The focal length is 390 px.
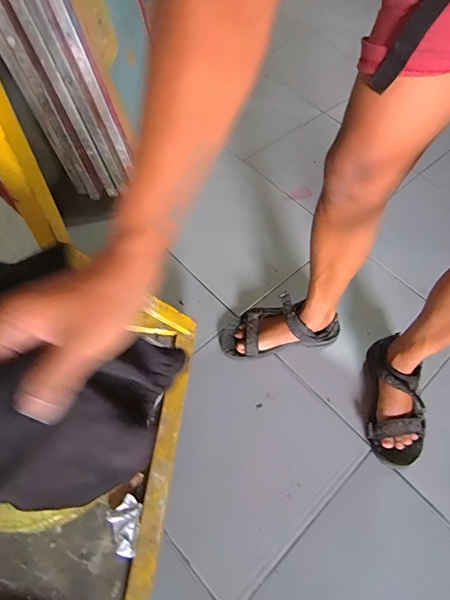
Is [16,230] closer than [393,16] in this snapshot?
No

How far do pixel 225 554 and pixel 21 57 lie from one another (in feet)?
3.243

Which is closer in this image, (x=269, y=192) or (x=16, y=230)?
(x=16, y=230)

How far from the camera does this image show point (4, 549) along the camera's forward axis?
1.989 feet

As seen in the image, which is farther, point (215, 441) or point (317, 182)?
point (317, 182)

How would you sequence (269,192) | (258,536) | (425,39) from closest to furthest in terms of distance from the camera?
(425,39) → (258,536) → (269,192)

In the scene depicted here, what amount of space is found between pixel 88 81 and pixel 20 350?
2.481 ft

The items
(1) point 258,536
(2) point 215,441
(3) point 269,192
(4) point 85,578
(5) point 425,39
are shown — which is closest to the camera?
(5) point 425,39

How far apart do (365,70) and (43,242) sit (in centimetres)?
47.9

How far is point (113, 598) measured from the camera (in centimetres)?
57.7

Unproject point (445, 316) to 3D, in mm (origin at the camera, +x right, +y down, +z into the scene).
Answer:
(361, 27, 637)

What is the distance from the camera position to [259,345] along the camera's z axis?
0.862 m

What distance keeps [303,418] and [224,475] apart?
8.03 inches

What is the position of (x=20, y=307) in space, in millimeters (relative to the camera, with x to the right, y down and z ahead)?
(-129, 5, 245)

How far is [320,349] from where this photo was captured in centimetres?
89.7

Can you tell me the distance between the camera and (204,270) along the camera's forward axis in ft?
3.211

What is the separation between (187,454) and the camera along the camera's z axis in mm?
783

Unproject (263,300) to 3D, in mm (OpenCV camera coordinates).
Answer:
(97, 1, 986)

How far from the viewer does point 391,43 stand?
0.412 m

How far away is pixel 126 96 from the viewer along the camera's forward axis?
1.126m

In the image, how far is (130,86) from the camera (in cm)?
110.6

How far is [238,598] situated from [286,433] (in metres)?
0.295

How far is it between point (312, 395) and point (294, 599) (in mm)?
393
